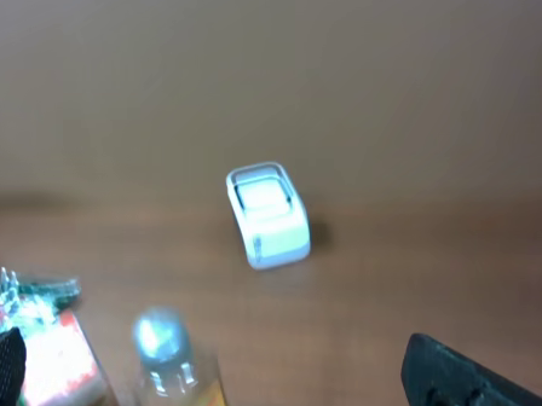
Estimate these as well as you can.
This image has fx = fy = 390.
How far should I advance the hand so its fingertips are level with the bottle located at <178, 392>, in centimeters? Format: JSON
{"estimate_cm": 9.2}

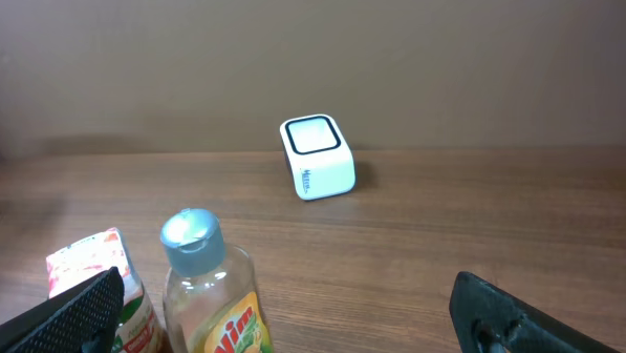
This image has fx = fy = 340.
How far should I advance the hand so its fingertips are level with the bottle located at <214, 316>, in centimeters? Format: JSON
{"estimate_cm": 6.2}

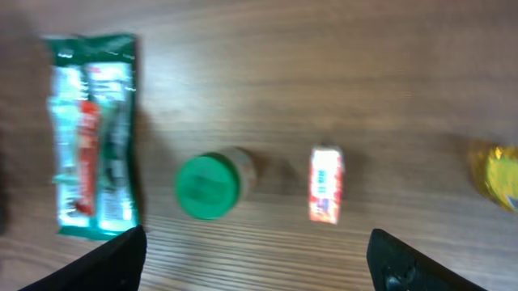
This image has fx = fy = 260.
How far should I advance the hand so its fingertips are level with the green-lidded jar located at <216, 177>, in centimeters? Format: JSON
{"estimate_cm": 14.5}

